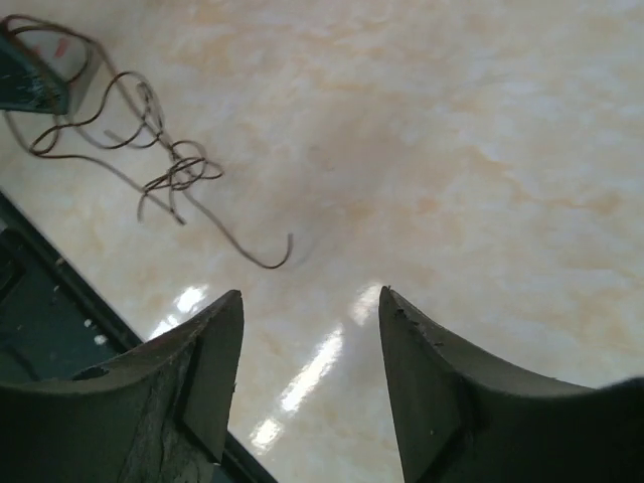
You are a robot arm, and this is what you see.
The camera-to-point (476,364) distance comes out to 8.2cm.
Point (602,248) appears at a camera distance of 24.6cm.
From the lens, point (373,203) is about 28.3cm away.
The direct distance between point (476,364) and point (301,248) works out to 21.2cm.
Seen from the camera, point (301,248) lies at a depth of 28.7cm.
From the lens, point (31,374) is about 30.7cm away.
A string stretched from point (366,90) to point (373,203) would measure 9.1cm.
